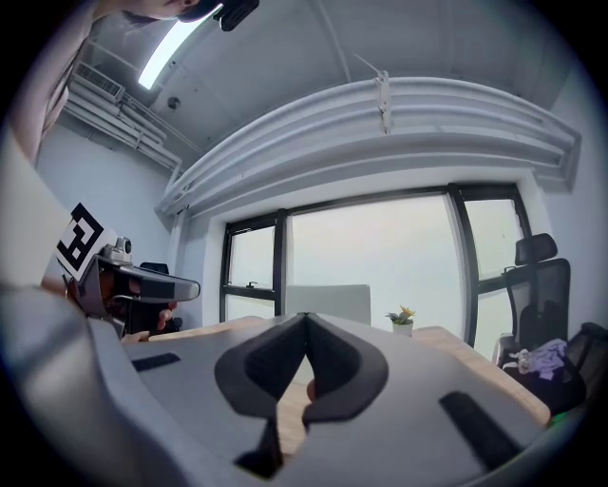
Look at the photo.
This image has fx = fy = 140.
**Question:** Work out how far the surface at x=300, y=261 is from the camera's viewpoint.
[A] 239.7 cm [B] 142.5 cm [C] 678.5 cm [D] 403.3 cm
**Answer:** [B] 142.5 cm

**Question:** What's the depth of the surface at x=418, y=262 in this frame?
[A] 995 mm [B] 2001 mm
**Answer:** [A] 995 mm

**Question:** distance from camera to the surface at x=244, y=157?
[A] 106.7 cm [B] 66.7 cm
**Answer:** [A] 106.7 cm

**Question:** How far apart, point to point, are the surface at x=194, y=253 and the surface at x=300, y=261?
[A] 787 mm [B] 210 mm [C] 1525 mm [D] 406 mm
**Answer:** [C] 1525 mm

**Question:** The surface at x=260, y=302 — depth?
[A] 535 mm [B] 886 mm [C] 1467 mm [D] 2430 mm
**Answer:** [C] 1467 mm

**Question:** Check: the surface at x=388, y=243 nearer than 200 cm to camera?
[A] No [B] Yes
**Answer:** [B] Yes

